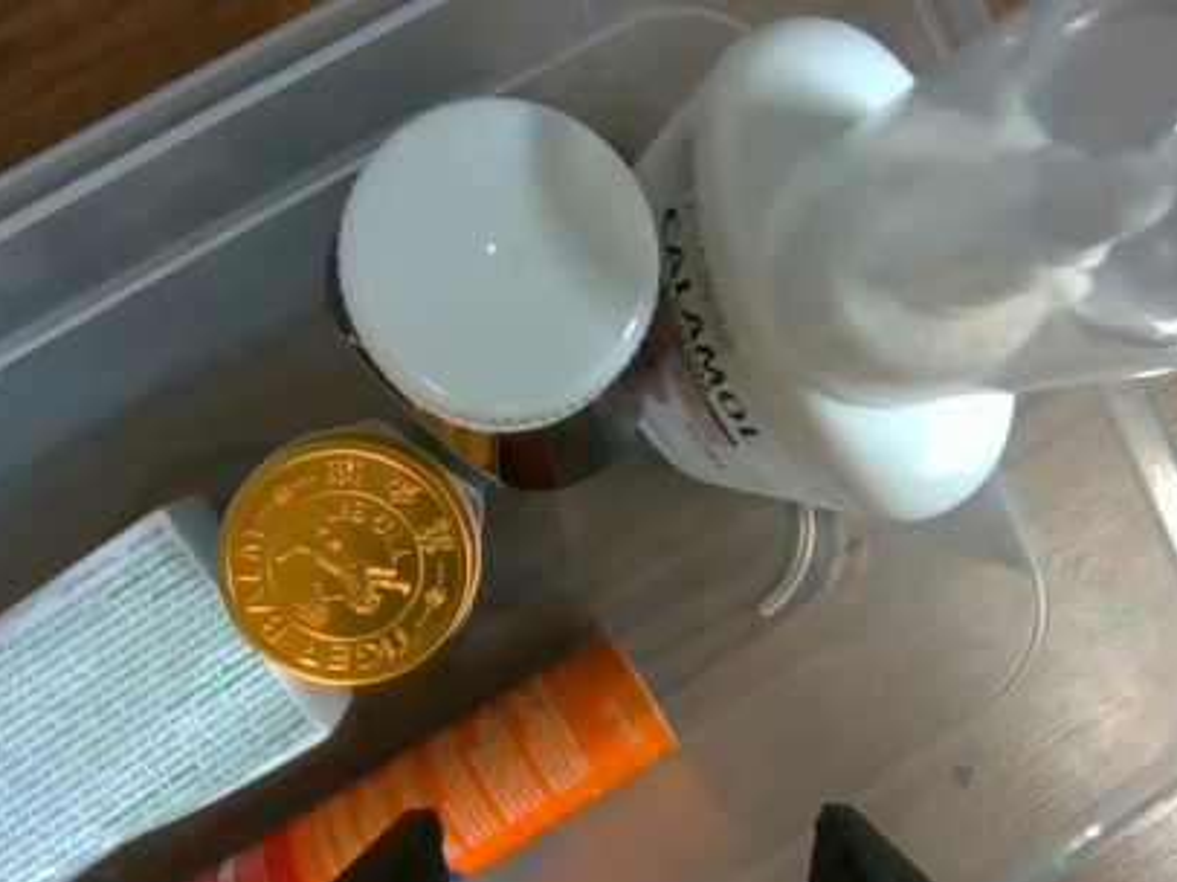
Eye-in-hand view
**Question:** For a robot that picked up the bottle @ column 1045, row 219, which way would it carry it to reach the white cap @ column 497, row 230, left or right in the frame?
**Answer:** left

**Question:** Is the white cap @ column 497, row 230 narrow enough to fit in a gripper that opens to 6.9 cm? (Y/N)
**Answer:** Y

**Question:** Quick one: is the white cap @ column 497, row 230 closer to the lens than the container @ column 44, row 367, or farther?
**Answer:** closer

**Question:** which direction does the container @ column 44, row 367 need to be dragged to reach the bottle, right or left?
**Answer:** right

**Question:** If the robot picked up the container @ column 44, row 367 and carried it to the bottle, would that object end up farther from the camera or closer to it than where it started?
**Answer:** closer

